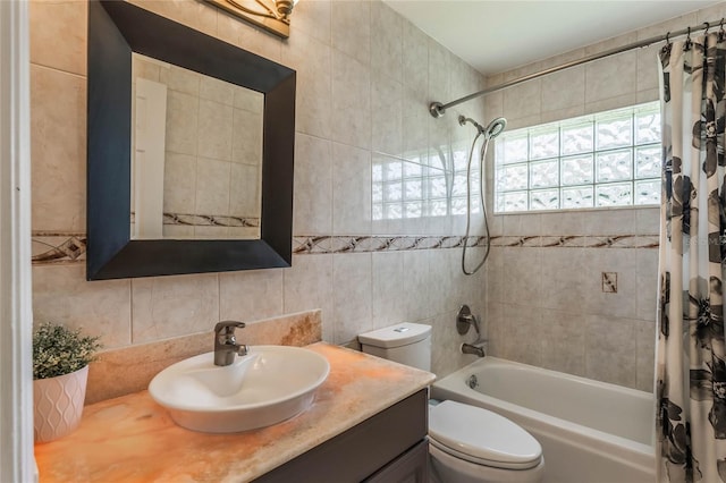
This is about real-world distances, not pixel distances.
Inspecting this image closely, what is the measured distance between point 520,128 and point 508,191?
1.42ft

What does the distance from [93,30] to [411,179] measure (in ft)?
4.64

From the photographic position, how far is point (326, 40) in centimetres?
150

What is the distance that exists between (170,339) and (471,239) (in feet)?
6.40

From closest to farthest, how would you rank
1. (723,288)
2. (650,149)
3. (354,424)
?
(354,424)
(723,288)
(650,149)

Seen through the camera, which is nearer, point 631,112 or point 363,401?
point 363,401

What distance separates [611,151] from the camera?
220 cm

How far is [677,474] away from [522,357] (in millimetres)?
1014

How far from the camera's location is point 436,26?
198 centimetres

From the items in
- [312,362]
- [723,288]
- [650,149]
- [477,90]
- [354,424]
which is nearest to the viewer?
[354,424]

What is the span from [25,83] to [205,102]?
0.83 m

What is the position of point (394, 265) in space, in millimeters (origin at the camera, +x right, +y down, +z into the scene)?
(160, 125, 1845)

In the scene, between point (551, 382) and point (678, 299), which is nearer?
point (678, 299)

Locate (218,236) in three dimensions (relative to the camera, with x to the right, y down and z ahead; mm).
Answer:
(-468, -17, 1164)

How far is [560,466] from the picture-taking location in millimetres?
1667

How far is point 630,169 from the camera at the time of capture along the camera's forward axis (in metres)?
2.12

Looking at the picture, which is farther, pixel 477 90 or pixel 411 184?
pixel 477 90

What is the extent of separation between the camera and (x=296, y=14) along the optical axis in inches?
54.8

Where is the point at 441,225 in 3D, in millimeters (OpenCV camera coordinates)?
(480, -100, 2191)

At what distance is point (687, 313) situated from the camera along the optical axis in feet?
5.14

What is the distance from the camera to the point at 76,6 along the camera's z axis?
906 mm

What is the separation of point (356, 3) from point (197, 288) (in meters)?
1.42

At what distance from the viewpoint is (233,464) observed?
68 cm
